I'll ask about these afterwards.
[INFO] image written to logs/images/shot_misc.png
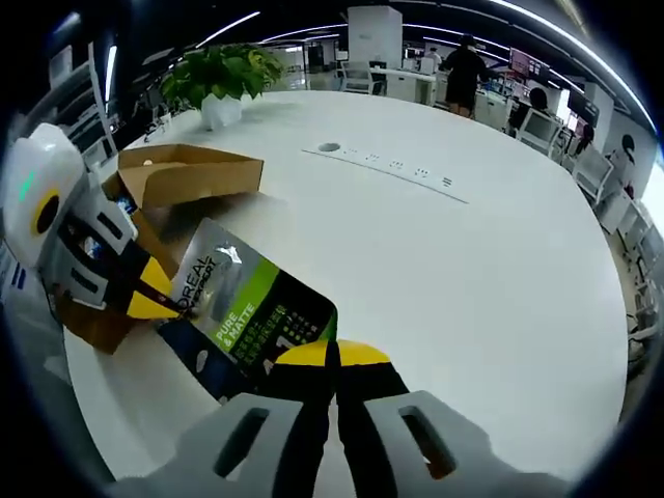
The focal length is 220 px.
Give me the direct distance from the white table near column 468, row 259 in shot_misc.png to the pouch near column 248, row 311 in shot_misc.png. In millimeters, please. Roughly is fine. About 211 mm
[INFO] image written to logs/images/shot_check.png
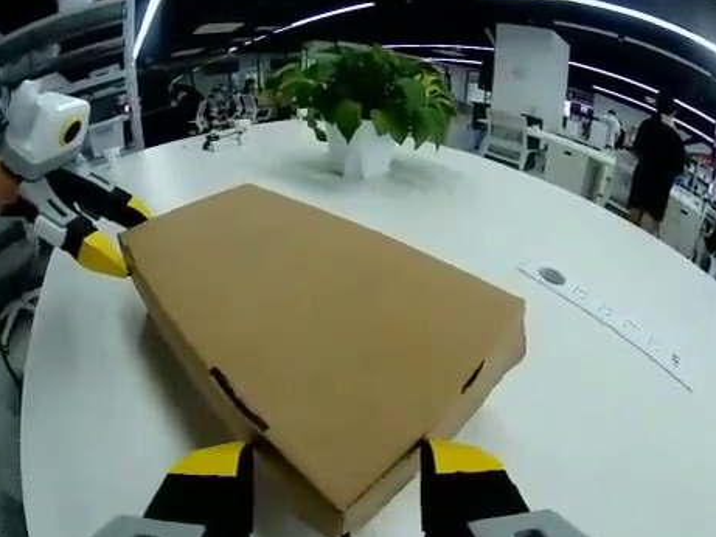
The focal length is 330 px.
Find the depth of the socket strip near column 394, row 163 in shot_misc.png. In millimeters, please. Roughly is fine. About 325 mm
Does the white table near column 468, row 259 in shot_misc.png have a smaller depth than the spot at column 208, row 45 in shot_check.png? Yes
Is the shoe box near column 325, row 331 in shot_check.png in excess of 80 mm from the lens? Yes
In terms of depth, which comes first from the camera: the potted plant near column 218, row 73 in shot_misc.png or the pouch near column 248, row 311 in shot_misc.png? The pouch
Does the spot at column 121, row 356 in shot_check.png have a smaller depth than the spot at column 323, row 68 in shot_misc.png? Yes
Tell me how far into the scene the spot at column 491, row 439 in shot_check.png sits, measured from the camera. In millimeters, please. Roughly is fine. About 191 mm
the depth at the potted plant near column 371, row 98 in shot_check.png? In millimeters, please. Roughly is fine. About 554 mm
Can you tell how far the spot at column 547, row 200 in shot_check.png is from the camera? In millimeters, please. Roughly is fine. About 674 mm
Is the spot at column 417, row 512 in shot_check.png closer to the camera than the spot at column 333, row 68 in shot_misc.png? Yes
